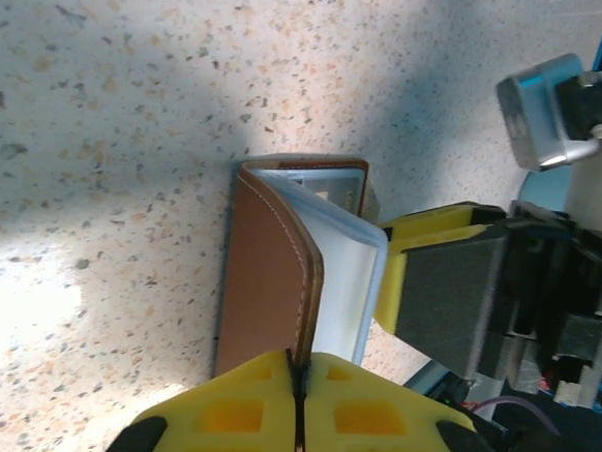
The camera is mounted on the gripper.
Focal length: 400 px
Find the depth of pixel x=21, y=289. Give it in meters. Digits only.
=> 0.107
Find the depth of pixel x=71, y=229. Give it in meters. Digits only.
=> 0.112
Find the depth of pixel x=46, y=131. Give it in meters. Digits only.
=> 0.100
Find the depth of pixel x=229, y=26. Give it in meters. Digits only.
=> 0.126
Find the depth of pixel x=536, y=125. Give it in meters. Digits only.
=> 0.162
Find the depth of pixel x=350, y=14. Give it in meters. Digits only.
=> 0.162
